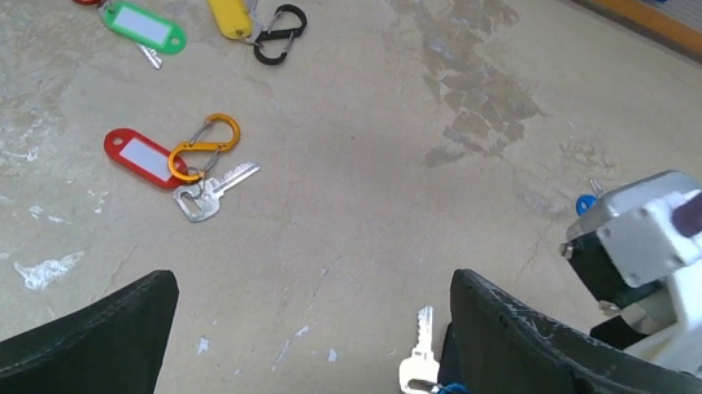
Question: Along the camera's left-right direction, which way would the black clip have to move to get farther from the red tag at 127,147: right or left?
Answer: right

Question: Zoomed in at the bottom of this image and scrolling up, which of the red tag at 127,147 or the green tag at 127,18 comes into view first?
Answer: the red tag

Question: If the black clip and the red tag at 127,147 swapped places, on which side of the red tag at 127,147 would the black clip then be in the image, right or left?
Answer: left

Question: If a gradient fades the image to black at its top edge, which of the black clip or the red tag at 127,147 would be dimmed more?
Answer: the black clip

